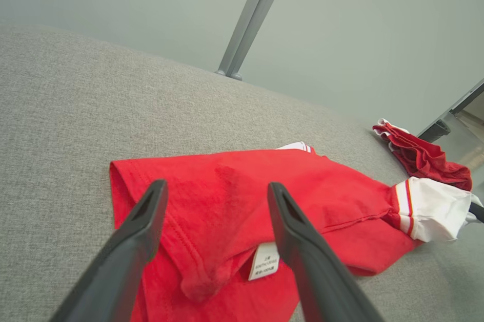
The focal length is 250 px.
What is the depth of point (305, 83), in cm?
80.4
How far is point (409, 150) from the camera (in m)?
0.424
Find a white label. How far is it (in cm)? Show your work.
Location: (265, 257)
Opposite edges: (262, 276), (270, 242)
Size in pixels = sqrt((270 - 262)^2 + (276 - 242)^2) = 35 px
True size ≈ 2.4 cm
Depth = focal length * true size / size in pixels = 250 * 2.4 / 35 = 17.1 cm
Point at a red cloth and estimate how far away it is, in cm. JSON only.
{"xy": [211, 316], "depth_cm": 15.6}
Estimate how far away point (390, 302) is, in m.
0.234
